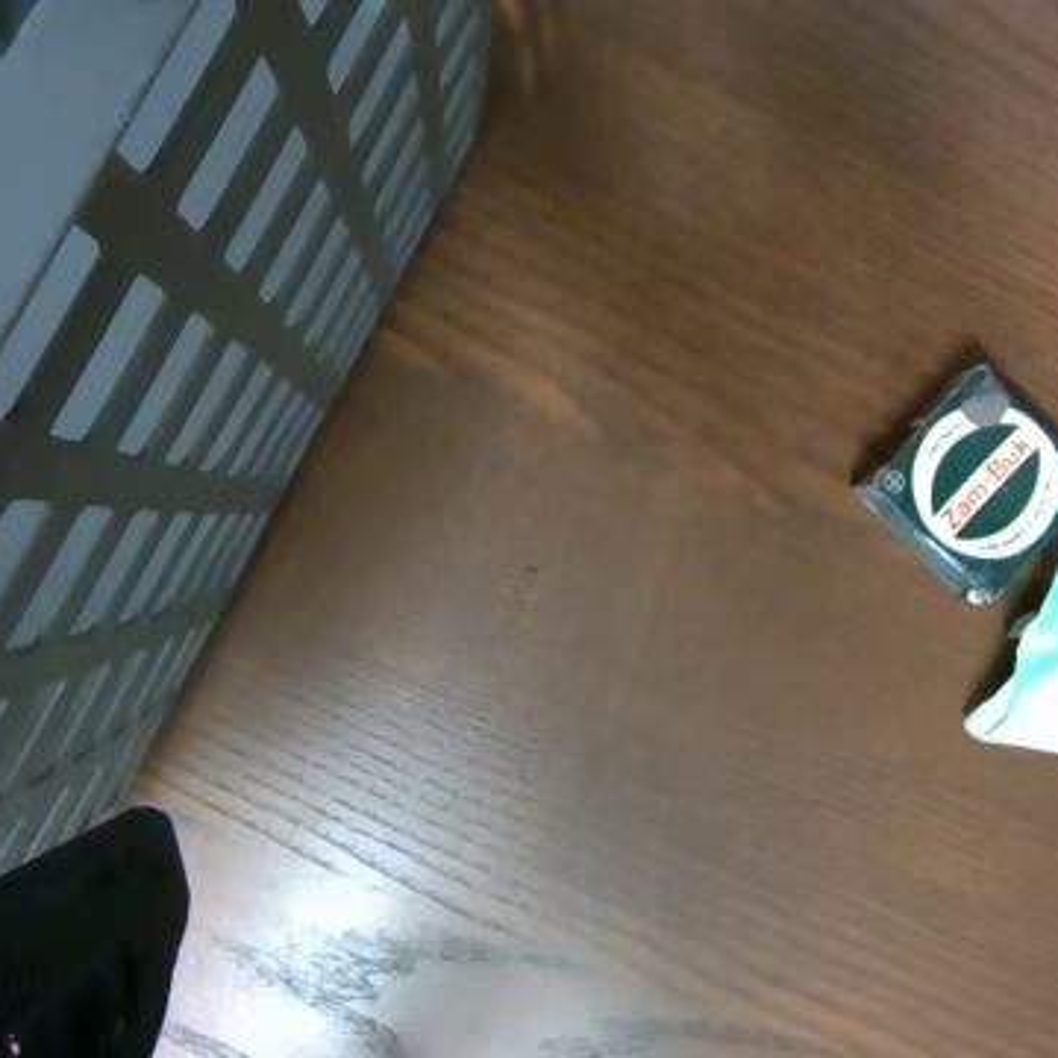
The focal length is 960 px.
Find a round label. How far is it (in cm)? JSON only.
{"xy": [988, 468], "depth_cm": 34.3}
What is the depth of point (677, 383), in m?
0.36
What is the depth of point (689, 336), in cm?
35.8
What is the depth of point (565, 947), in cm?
34.5
